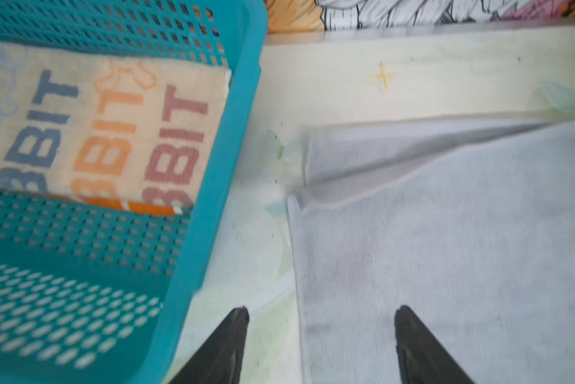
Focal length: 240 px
* **lateral gap from the gripper to the cloth @ x=107, y=125 (inches):** 8 left
* **claw tip to the blue basket @ x=97, y=274 distance (inches):** 10
* **fingers to the cloth @ x=107, y=125 forward along the gripper's axis (inches):** 6
